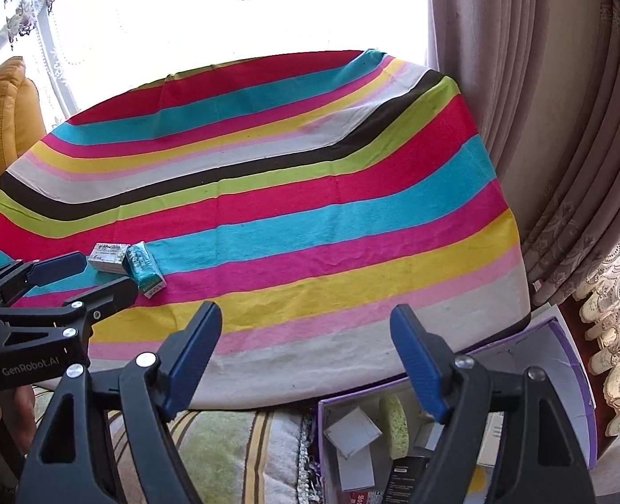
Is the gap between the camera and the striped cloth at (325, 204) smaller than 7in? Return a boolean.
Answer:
False
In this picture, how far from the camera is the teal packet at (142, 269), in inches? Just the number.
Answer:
11.0
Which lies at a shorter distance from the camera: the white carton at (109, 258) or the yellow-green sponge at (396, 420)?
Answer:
yellow-green sponge
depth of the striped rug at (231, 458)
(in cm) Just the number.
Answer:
15.4
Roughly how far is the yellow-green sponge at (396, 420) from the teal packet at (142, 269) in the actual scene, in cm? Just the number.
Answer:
31.9
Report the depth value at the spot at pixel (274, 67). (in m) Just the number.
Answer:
0.503
